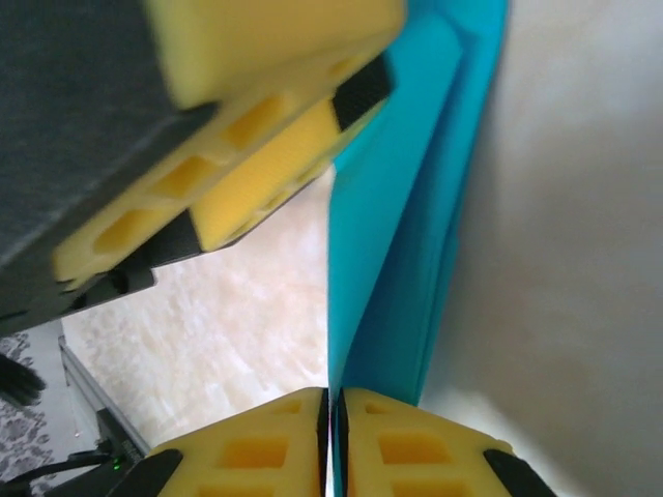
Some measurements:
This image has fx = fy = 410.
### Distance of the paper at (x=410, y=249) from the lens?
0.098 metres.

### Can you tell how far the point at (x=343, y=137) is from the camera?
0.097 metres.

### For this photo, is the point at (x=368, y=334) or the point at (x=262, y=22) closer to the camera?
The point at (x=262, y=22).

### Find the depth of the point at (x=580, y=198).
0.074 metres.

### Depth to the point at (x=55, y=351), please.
0.570 metres.

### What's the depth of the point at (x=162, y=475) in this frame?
0.057 metres.

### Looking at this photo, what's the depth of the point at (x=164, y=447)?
0.064 metres.

